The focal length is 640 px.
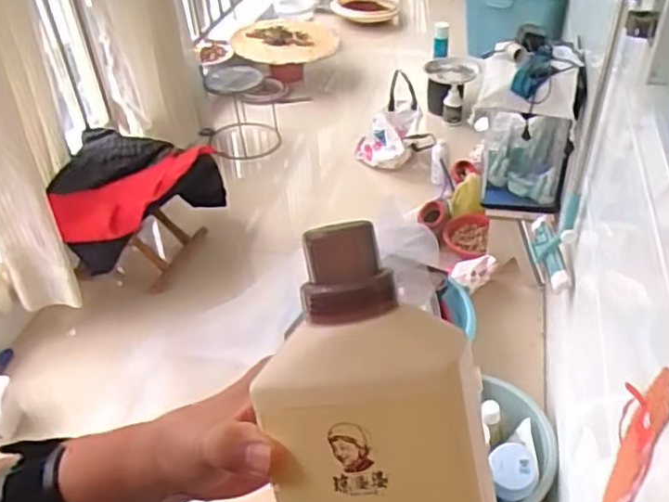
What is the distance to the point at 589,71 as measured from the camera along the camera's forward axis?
1.609 m

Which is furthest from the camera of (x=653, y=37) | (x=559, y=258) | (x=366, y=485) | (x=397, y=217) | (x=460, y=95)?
(x=460, y=95)

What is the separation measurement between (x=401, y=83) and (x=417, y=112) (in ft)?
0.410

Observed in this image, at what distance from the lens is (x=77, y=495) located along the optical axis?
355 millimetres

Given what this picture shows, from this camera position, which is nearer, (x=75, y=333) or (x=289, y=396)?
(x=289, y=396)

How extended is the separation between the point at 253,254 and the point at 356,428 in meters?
1.898

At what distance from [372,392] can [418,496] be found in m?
0.050

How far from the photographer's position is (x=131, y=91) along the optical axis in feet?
6.872

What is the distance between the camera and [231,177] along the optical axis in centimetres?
273.3

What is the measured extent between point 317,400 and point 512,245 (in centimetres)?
172.8

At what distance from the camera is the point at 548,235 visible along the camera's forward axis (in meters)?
1.469

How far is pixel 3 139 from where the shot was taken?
1543 millimetres

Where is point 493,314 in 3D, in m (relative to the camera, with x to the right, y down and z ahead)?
(0.481, 0.190, 1.861)

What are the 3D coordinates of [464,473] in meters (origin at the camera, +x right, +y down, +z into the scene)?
(0.055, 0.094, 0.261)

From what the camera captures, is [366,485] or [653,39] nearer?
[366,485]

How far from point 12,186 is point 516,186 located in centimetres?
124.4

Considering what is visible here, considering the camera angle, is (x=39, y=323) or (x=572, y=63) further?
(x=39, y=323)

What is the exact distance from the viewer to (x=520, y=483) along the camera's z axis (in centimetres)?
121.3

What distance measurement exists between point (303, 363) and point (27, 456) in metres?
0.190

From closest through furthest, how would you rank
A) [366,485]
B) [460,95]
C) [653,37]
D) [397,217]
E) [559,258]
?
[366,485]
[653,37]
[559,258]
[397,217]
[460,95]

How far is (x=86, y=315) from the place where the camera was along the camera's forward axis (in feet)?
6.619

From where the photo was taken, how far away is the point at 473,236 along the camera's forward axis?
6.663 ft

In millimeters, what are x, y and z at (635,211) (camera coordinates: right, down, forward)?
(837, -111, 1673)
